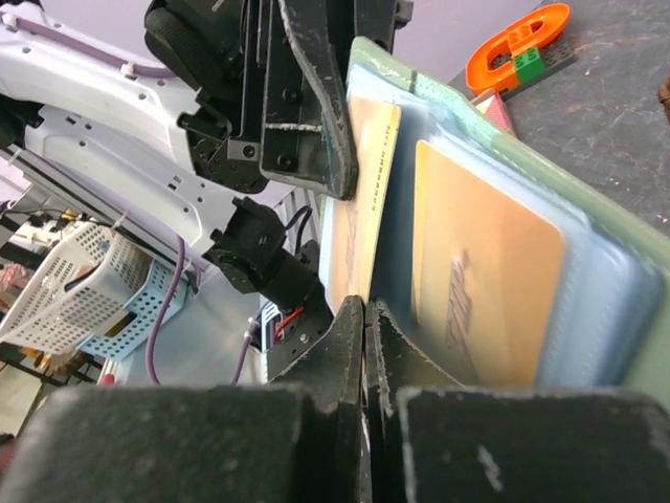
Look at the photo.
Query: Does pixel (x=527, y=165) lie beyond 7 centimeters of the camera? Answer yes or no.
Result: Yes
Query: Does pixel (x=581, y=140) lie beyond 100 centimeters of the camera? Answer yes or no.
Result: No
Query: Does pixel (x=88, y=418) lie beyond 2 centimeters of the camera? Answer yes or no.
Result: Yes
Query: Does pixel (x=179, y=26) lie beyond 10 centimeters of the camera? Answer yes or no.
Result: Yes
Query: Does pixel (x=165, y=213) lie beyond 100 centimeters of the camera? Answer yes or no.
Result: No
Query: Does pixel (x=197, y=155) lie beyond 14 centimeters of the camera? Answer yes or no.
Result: Yes
